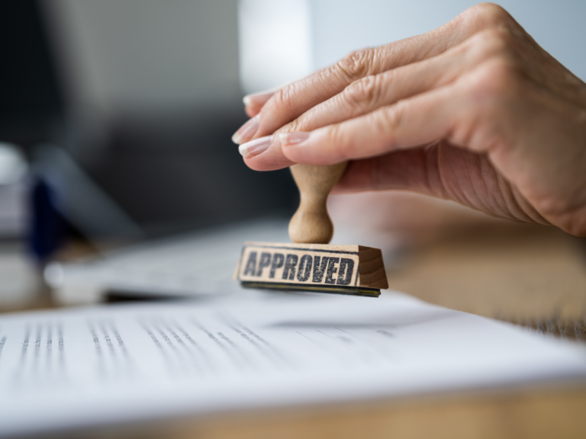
the rubber stamp aperture needed (millimeters): 52
